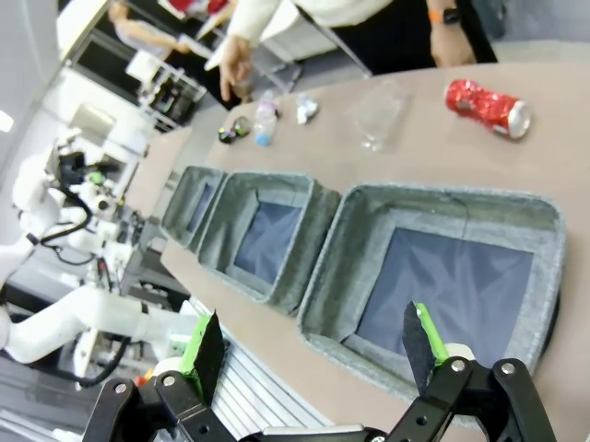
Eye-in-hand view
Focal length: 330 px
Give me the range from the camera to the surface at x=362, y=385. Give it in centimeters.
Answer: about 41.2 centimeters
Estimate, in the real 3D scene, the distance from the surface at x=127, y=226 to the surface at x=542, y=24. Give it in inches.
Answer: about 114.0 inches
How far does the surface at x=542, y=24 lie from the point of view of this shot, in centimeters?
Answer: about 122.6 centimeters
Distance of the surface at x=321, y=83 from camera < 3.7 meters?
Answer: yes
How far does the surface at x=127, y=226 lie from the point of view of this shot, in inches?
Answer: about 84.5 inches
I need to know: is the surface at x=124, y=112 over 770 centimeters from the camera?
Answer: no
